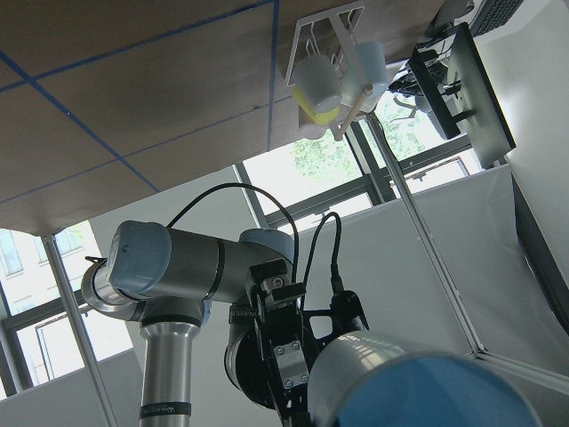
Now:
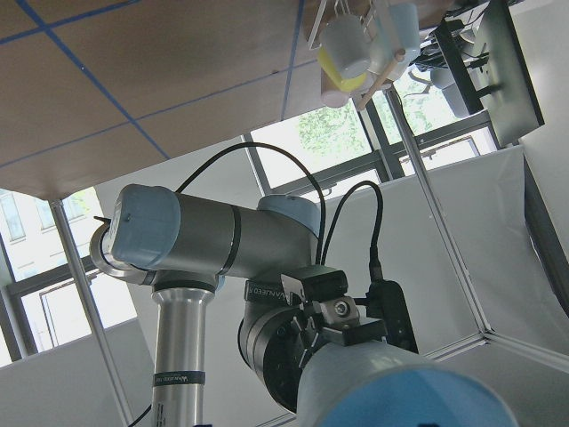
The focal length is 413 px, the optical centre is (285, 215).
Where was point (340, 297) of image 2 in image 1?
moved
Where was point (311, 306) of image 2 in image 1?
moved
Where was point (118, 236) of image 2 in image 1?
moved
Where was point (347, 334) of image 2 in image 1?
moved
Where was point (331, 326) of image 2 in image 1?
moved
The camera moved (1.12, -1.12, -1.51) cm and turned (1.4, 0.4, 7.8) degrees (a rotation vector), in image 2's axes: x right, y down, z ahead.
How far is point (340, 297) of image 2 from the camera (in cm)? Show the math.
In image 1: it moved, so can't triangulate
Depth ≈ 30.5 cm
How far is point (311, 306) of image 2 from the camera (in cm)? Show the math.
In image 1: it moved, so can't triangulate
Depth ≈ 30.9 cm
